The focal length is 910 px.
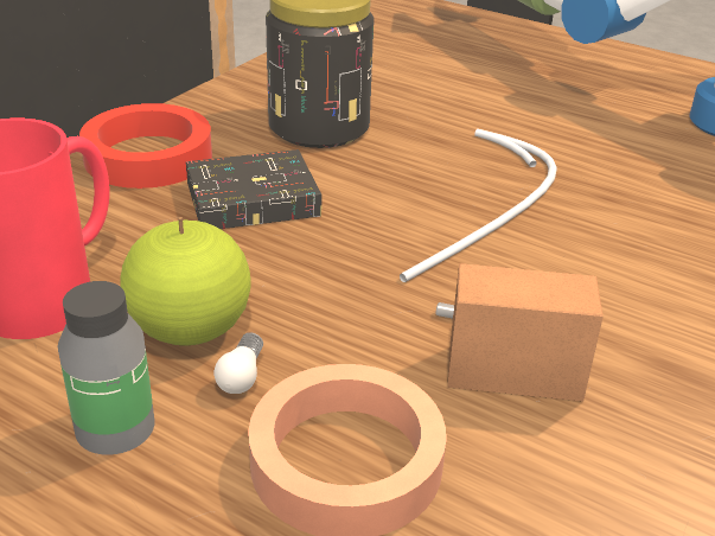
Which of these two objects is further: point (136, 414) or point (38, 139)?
point (38, 139)

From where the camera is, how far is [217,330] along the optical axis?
1.760 feet

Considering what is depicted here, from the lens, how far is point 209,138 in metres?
0.742

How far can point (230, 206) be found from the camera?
660 millimetres

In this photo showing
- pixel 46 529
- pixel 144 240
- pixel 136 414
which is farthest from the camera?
pixel 144 240

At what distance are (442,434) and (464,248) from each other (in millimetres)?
212

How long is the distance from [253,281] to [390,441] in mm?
171

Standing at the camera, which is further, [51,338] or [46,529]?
[51,338]

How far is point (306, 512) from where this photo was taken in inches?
17.26

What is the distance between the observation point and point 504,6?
8.878ft

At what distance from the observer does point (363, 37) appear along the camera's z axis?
735 millimetres

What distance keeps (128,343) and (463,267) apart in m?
0.192

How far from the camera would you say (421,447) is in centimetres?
46.2

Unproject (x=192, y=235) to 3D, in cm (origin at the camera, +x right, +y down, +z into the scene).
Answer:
(-9.6, -1.9, 53.1)

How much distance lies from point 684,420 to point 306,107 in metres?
0.393

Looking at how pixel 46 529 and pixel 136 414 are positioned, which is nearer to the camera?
pixel 46 529

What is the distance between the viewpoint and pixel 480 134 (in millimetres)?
800

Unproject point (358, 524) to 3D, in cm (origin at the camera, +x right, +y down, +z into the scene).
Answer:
(0.1, 12.3, 43.8)

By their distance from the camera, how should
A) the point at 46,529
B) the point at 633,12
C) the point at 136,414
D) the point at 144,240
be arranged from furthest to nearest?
the point at 633,12 → the point at 144,240 → the point at 136,414 → the point at 46,529

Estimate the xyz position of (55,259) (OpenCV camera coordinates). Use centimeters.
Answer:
(-17.9, -0.5, 54.0)

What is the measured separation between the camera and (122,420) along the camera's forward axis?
474mm

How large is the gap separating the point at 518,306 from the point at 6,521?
11.14 inches

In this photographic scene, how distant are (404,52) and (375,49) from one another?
32 mm
